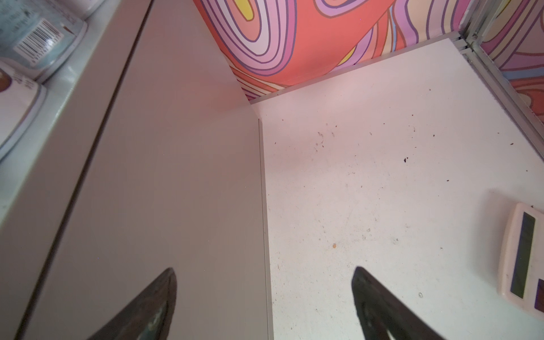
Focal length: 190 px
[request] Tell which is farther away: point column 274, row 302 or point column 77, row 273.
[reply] point column 274, row 302
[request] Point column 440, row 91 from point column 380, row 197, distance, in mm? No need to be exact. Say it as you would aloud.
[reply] two hundred forty-four millimetres
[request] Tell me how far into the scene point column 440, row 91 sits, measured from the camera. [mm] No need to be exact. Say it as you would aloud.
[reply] three hundred eighty-one millimetres
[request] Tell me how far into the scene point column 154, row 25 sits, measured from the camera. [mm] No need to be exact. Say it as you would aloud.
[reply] one hundred ninety-one millimetres
